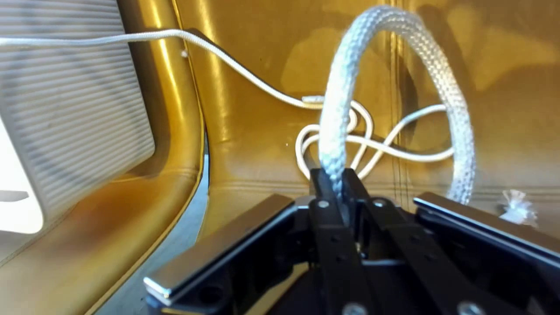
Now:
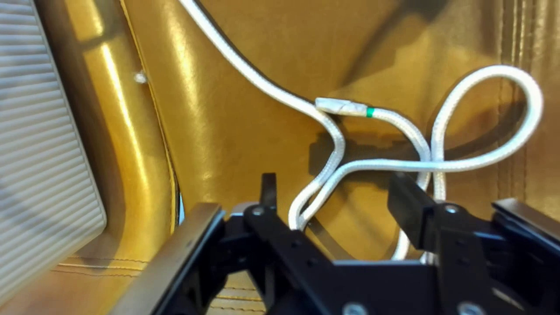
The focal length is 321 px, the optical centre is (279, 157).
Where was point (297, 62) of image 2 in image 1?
[280, 46]
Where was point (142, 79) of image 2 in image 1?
[185, 55]
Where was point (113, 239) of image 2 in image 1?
[161, 158]
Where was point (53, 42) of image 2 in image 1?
[127, 29]
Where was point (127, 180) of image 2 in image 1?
[171, 120]
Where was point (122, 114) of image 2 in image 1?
[171, 76]
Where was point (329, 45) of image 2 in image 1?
[298, 37]
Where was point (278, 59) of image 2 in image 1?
[269, 44]
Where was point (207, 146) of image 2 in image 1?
[225, 97]
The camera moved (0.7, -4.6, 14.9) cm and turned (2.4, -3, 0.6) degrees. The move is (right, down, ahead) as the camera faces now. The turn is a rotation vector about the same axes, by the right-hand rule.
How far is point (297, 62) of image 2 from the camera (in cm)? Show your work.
Match in image 1: (280, 46)
Lens distortion: small
Corrected for the turn = (280, 46) rotated by (-2.4, 3, -0.6) degrees = (296, 61)
Shift in x = 296 − 297 = -1 px, too small to triangulate
Depth ≈ 18.8 cm
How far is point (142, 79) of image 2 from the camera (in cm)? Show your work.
Match in image 1: (185, 55)
Lens distortion: small
Corrected for the turn = (185, 55) rotated by (-2.4, 3, -0.6) degrees = (203, 72)
Shift in x = 203 − 142 = 61 px
Pixels from centre = 203 − 279 = -76 px
Depth = (focal length × move right − pixels from centre × move ahead) / shift = (321 × 0.7 − (-76) × 14.9) / 61 = (224.7 − (-1132.4)) / 61 = 1357.1 / 61 = 22.2 cm
